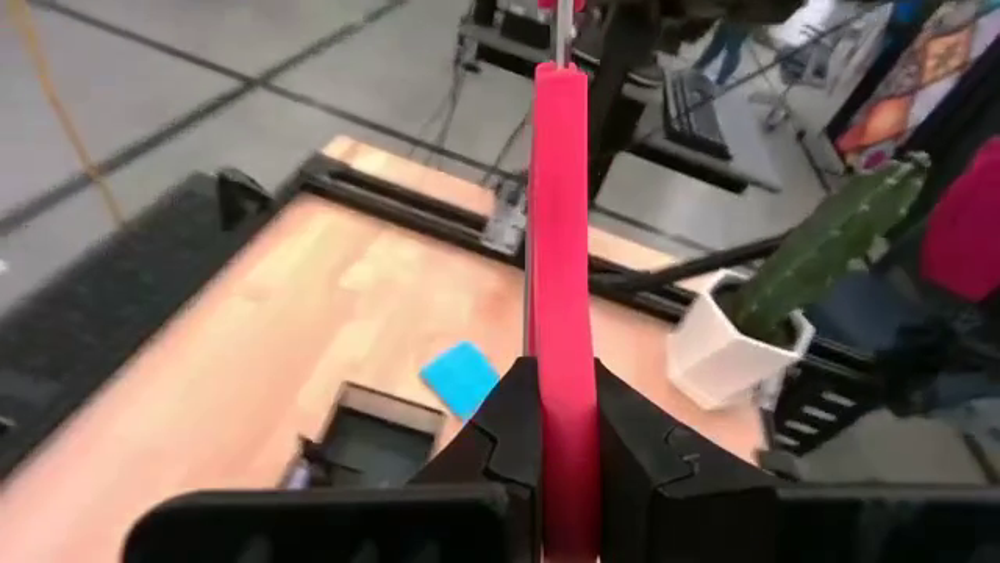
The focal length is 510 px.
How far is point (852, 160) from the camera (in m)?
3.942
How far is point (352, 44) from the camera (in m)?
3.307
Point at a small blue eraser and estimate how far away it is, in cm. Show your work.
Pixel: (460, 376)
Edges: (441, 397), (485, 358)
Size in the image = sqrt((485 - 441)^2 + (397 - 358)^2) = 59 px
Physical size ≈ 7.1 cm
Depth = focal length * physical size / size in the image = 510 * 7.1 / 59 = 61.4 cm
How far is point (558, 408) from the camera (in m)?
0.084
